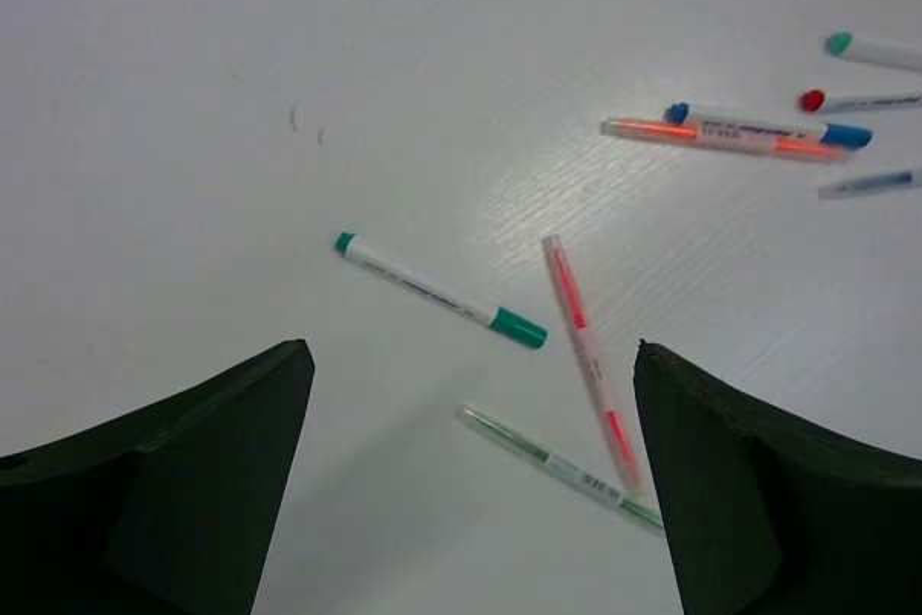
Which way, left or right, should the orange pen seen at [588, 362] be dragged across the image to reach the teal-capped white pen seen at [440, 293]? left
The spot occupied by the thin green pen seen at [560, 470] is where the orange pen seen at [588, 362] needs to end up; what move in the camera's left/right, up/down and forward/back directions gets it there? left by 0.015 metres; down by 0.059 metres; back by 0.004 metres
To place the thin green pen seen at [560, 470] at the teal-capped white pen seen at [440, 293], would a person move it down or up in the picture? up
